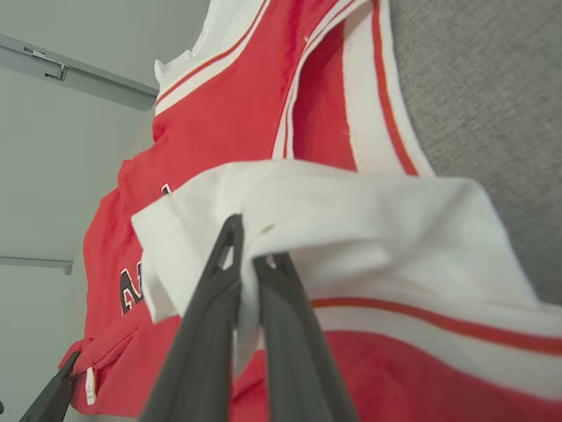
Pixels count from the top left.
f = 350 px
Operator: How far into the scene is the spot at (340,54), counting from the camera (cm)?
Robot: around 14.1 centimetres
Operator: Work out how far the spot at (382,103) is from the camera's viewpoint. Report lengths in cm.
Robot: around 12.6 centimetres
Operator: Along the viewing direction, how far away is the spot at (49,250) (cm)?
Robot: around 115.4 centimetres
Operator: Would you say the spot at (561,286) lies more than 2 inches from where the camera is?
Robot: yes
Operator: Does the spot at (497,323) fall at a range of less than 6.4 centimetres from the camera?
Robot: no
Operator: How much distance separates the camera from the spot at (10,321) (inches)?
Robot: around 48.5 inches
